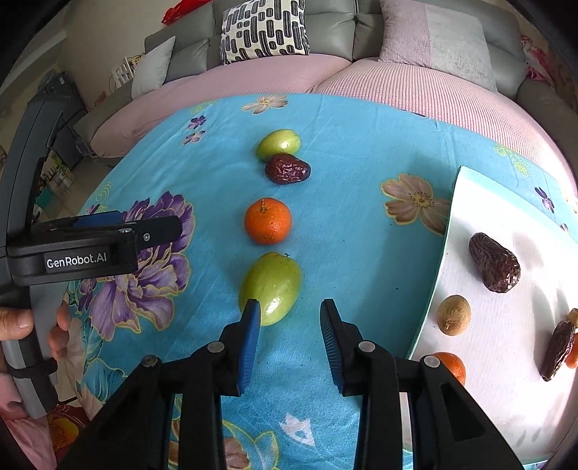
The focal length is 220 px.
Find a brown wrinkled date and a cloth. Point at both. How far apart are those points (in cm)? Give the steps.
Brown wrinkled date: pixel (284, 169), depth ≈ 20.4 cm
Cloth: pixel (376, 159), depth ≈ 21.8 cm
Difference across the image ≈ 10.4 cm
Depth difference = 21.8 - 20.4 = 1.4 cm
Total distance = √(difference across the image² + depth difference²) = √(10.4² + 1.4²) = 10.5 cm
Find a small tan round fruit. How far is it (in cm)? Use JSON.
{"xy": [454, 312], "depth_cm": 10.5}
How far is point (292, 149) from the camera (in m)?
0.229
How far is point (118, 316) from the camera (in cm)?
17.1
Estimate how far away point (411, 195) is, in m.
0.187
